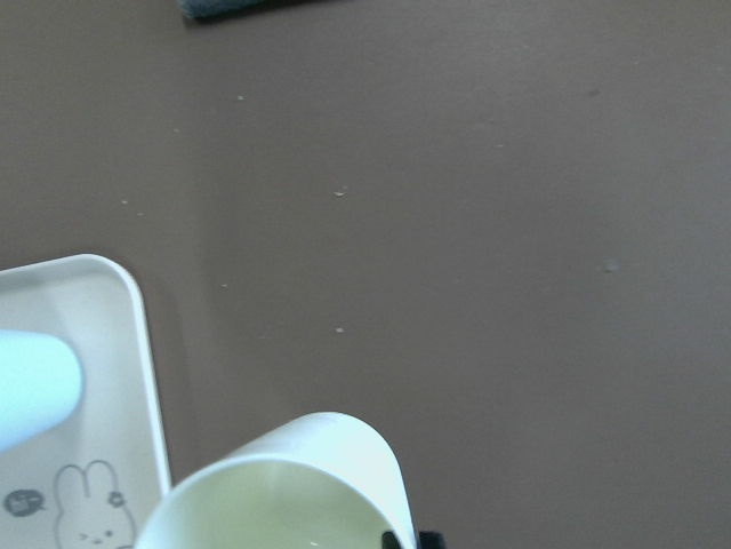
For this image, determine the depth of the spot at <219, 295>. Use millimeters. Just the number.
309

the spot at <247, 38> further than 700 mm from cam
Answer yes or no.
No

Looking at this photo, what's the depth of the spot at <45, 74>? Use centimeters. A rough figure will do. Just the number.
34

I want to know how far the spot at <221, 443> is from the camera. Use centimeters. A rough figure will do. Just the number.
30

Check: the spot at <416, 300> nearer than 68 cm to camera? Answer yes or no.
Yes

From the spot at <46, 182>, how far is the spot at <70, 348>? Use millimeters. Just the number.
106

